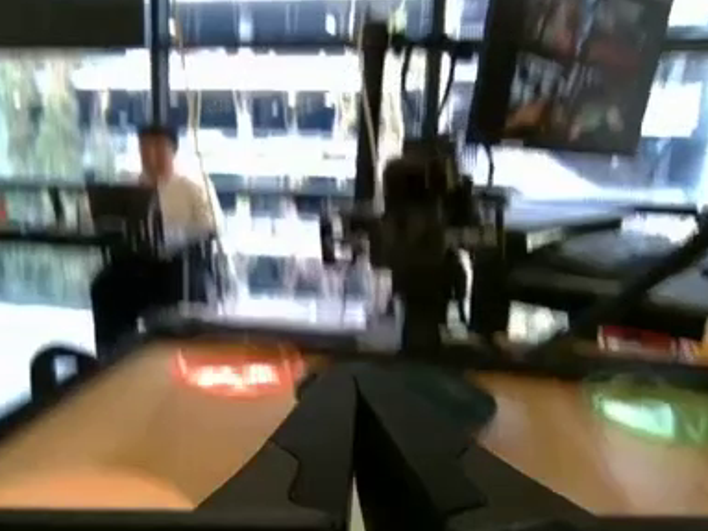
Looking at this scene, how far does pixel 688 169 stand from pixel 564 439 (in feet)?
10.098

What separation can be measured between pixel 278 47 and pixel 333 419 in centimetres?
307.7

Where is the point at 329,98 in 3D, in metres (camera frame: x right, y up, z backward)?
(-0.127, 0.817, -2.975)

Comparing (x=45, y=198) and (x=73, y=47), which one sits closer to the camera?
(x=45, y=198)

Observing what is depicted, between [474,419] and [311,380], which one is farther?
[311,380]

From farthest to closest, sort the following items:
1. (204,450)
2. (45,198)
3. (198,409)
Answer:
(45,198) → (198,409) → (204,450)

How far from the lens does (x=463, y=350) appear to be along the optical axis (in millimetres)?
771

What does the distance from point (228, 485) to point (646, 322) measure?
0.984 metres

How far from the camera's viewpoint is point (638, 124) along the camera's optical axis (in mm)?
1402

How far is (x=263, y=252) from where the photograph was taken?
3.121 m

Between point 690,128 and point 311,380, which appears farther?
point 690,128

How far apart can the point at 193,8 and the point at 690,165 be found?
2.617 m

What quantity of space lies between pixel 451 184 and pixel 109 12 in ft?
9.361

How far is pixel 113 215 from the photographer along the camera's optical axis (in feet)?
7.601

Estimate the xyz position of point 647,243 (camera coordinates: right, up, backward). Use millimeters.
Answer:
(570, 42, -1233)

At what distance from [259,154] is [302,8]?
72.3 cm

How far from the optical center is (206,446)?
0.530 m

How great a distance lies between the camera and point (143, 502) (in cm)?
41.5

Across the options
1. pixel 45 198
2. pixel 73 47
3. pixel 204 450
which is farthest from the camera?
pixel 73 47

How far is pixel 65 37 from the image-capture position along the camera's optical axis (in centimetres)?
288.8

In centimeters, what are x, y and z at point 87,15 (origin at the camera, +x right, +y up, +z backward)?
(-132.1, 123.9, -286.7)

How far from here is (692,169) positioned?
10.572ft

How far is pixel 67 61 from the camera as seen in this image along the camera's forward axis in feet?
9.619
